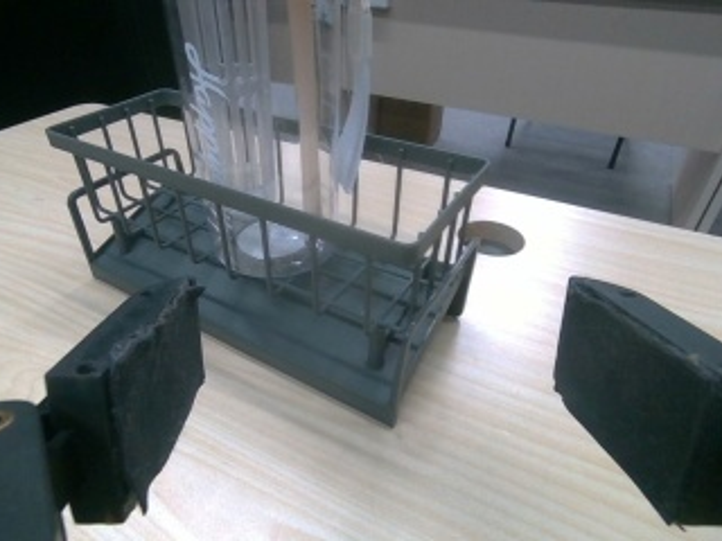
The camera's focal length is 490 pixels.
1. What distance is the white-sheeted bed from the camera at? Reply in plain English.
This photo doesn't show any white-sheeted bed.
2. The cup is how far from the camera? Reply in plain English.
The cup sits 212 millimeters from the camera.
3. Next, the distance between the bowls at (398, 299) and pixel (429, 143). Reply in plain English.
I can't spot any bowls.
